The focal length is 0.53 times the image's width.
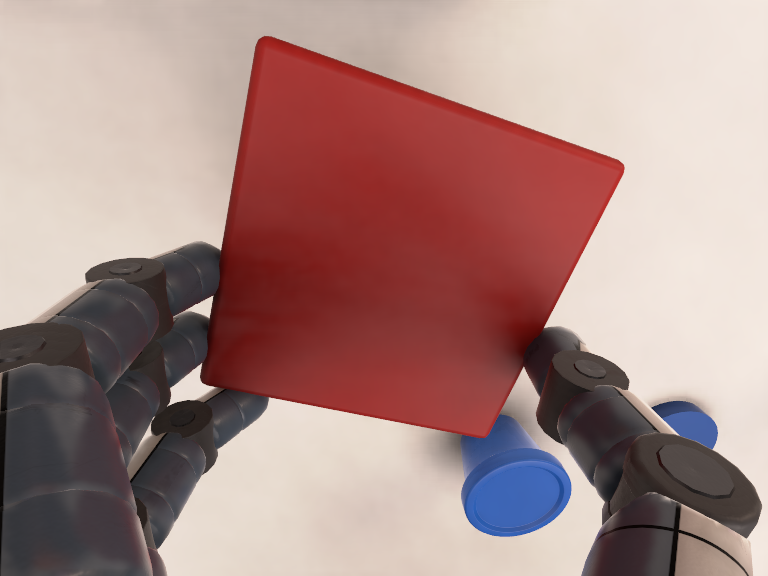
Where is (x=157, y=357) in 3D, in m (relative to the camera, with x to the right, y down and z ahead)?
(-0.057, 0.018, 0.106)

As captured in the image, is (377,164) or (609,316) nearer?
(377,164)

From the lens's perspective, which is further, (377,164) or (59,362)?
(377,164)

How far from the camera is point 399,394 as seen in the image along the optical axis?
5.36 inches

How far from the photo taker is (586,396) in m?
0.103

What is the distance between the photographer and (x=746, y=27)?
7.74 inches

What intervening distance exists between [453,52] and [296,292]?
0.141 meters

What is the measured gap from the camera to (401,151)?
105 millimetres

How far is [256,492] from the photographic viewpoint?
289 millimetres

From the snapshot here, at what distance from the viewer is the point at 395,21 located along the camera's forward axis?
0.182 meters

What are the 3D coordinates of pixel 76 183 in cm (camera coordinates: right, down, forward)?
(-14.5, -4.9, 19.7)

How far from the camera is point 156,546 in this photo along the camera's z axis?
9.7 centimetres

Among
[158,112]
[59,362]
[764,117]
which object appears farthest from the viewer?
[764,117]

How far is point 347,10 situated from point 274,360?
0.497ft

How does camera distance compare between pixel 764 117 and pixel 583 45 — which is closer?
pixel 583 45

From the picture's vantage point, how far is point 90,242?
0.209 meters

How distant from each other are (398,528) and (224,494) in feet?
0.432

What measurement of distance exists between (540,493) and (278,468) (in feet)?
0.550

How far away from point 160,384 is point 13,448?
62 mm

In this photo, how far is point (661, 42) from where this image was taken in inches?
7.71

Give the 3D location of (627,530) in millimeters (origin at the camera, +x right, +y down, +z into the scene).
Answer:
(41, 41, 71)

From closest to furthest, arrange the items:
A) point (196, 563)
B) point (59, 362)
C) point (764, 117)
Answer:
point (59, 362)
point (764, 117)
point (196, 563)

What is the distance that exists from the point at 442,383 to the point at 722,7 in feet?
0.717
